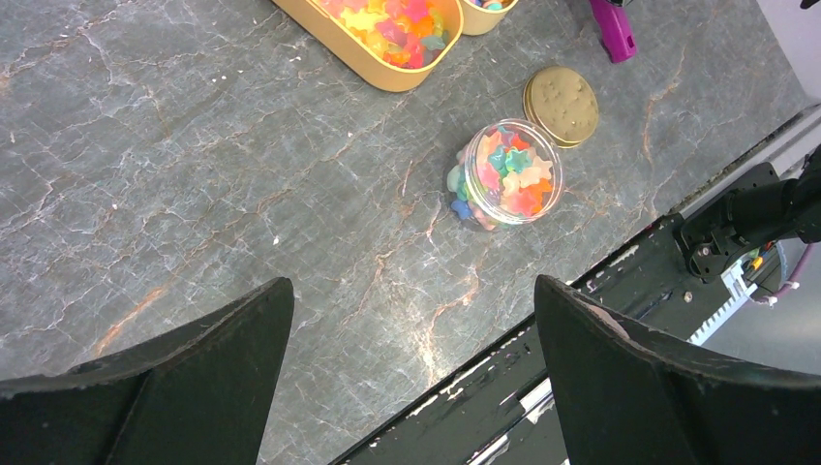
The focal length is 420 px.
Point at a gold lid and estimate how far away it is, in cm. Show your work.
Location: (560, 99)
Edges: (532, 77), (593, 132)
Apparent size = sqrt((593 - 532)^2 + (132 - 77)^2) = 82 px
Physical size ≈ 8.4 cm
Distance from the camera = focal length * physical size / apparent size = 420 * 8.4 / 82 = 43.0 cm
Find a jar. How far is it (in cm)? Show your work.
Location: (505, 181)
Edges: (448, 185), (560, 162)
Apparent size = sqrt((560 - 448)^2 + (185 - 162)^2) = 114 px
Physical size ≈ 9.2 cm
Distance from the camera = focal length * physical size / apparent size = 420 * 9.2 / 114 = 33.9 cm
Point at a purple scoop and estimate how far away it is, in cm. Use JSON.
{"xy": [617, 43], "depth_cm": 44.3}
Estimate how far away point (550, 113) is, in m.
0.407
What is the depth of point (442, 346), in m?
0.343
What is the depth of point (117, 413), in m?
0.062
